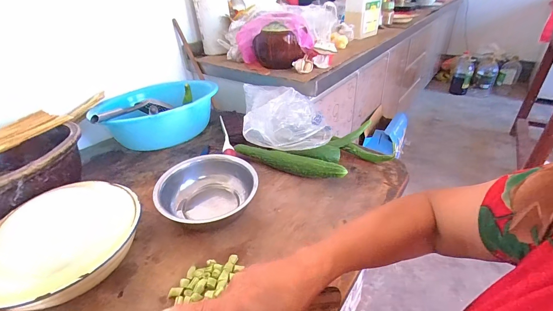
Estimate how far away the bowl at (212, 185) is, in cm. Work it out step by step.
Edge pixels: (152, 201), (258, 176)
Physical size: about 23.2 cm
Size in pixels = sqrt((258 - 152)^2 + (201 - 176)^2) = 109 px
Focal length: about 290 px
Distance from the camera = focal length * physical size / size in pixels = 290 * 23.2 / 109 = 61.7 cm
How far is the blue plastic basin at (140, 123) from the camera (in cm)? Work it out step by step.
Edge pixels: (86, 115), (218, 88)
Physical size: about 45.0 cm
Size in pixels = sqrt((218 - 86)^2 + (115 - 88)^2) = 135 px
Distance from the camera = focal length * physical size / size in pixels = 290 * 45.0 / 135 = 96.7 cm
